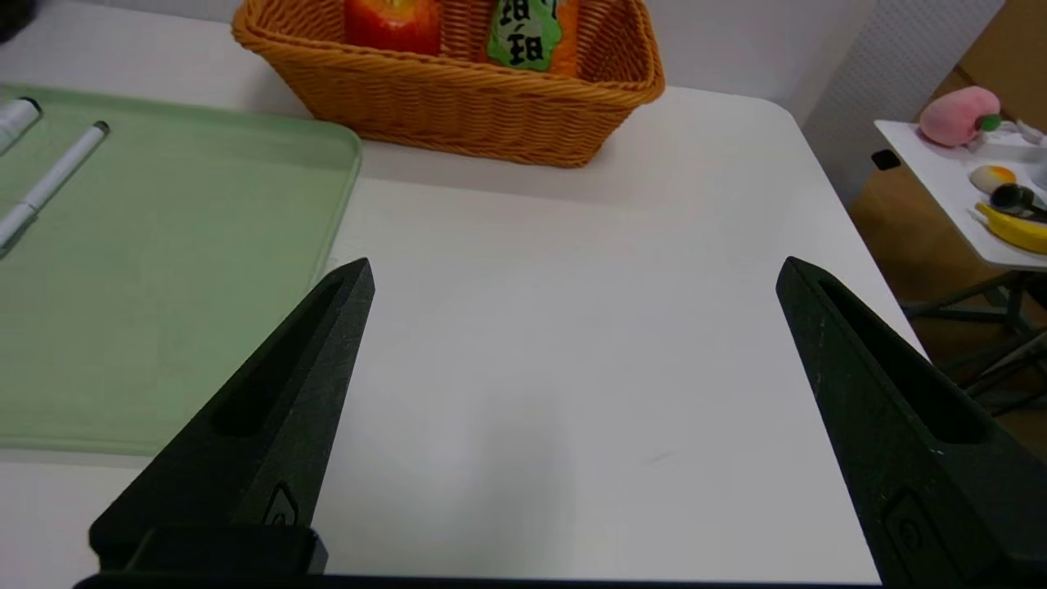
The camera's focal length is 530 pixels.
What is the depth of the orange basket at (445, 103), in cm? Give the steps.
Real size: about 26.4 cm
Edges: (287, 83), (664, 83)
Size in pixels = 664 - 287 = 377 px
Depth = focal length * real size / size in pixels = 530 * 26.4 / 377 = 37.1 cm
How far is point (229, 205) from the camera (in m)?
0.349
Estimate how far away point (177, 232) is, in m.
0.328
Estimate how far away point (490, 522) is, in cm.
24.5
